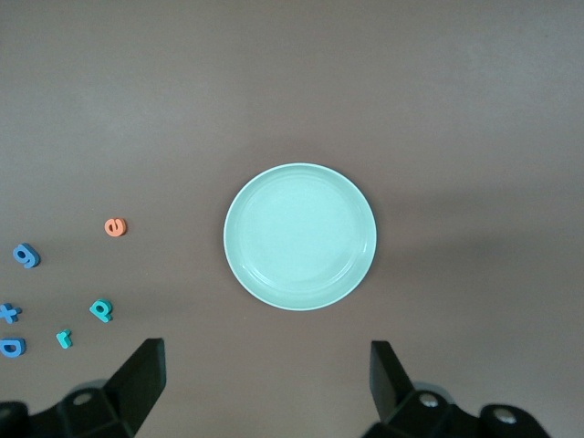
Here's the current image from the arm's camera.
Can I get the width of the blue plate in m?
0.198 m.
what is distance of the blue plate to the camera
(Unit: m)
0.481 m.
